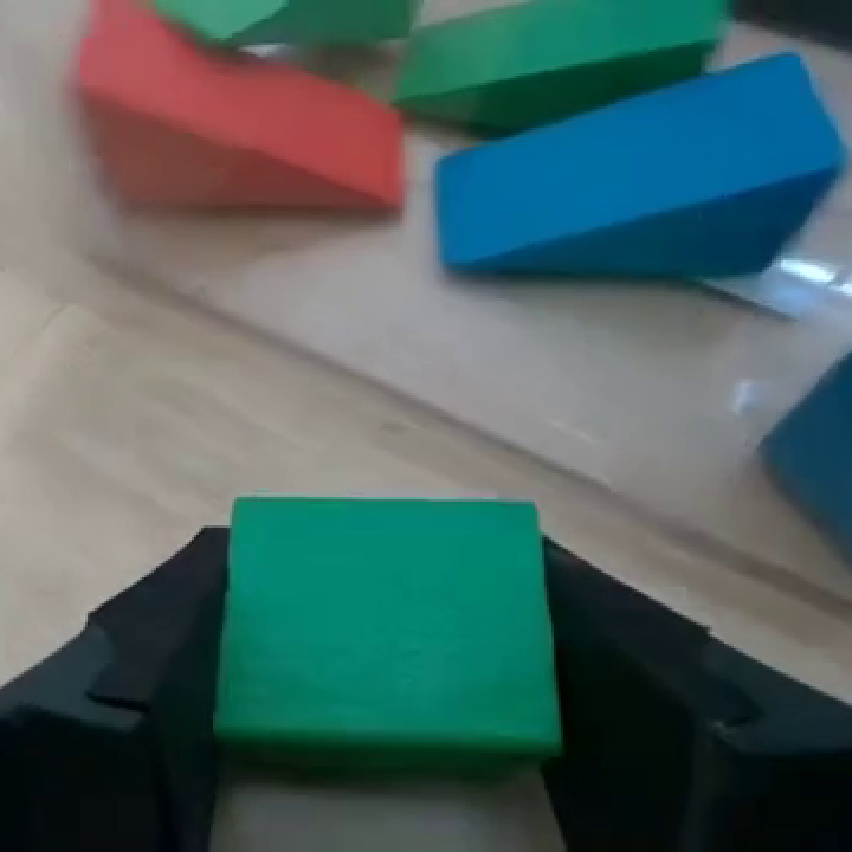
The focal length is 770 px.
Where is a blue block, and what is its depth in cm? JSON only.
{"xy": [673, 185], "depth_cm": 12.5}
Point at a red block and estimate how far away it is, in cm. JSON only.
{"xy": [221, 131], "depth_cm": 13.6}
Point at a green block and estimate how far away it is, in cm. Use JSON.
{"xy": [389, 640], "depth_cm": 8.6}
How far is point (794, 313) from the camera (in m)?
0.14
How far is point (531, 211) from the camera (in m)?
0.13
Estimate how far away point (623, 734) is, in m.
0.07
